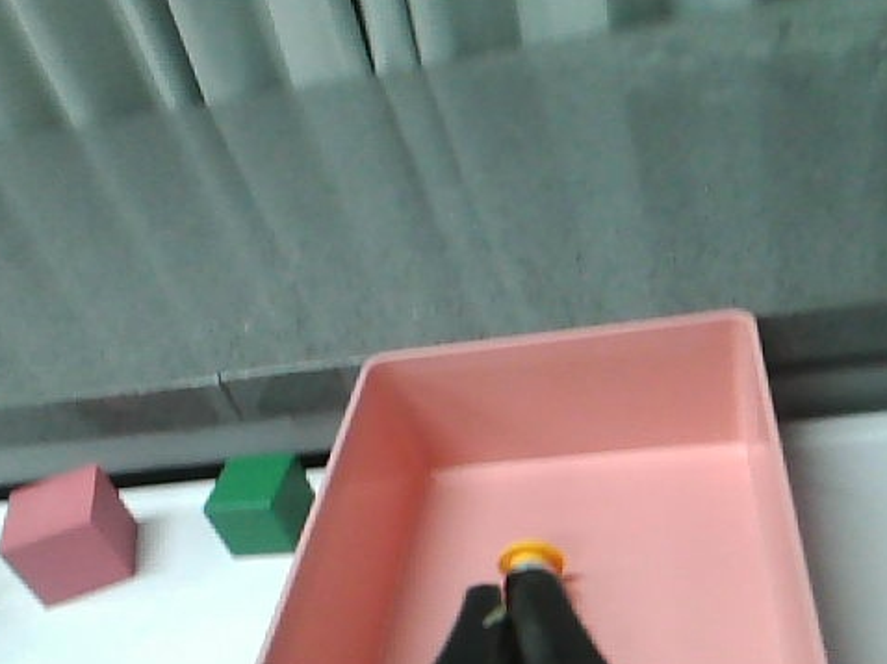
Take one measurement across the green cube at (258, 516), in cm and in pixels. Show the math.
Real size ~ 6.4 cm
Opposite edges: (258, 455), (258, 553)
Size in the image = 553 - 455 = 98 px
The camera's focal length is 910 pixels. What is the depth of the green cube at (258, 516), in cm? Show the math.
Depth = focal length * real size / size in the image = 910 * 6.4 / 98 = 59.4 cm
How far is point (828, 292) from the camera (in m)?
0.55
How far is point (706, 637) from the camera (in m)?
0.48
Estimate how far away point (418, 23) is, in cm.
102.6
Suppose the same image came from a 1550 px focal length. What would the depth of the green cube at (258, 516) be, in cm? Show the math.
Depth = focal length * real size / size in the image = 1550 * 6.4 / 98 = 101.2 cm
